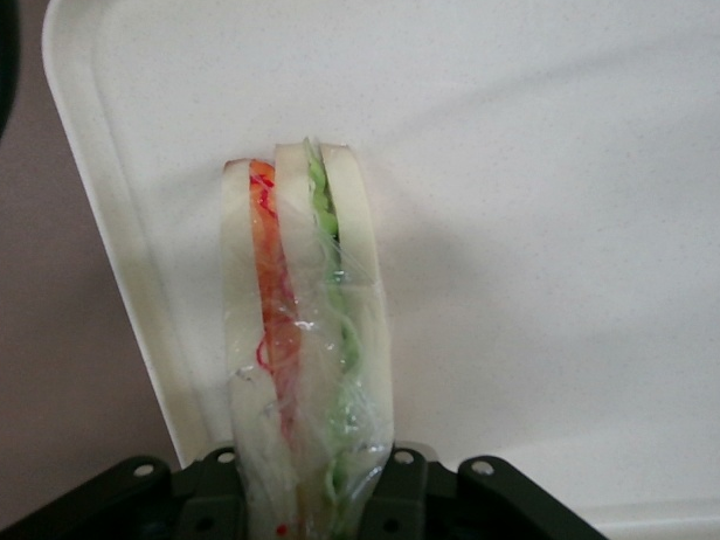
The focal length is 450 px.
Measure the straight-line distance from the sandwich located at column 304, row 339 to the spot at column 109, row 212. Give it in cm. 11.7 cm.
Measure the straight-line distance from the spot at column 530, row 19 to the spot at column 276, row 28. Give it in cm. 8.8 cm.
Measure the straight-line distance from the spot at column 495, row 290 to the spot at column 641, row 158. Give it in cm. 6.9 cm.
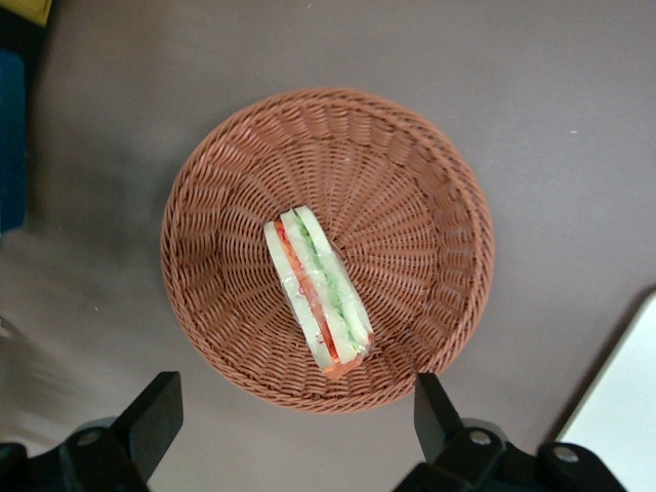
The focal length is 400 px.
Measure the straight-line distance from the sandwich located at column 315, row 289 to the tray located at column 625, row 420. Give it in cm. 36.7 cm.
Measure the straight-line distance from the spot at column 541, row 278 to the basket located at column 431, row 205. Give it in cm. 13.7 cm.
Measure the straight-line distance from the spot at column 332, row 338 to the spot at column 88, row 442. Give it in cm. 20.4 cm.
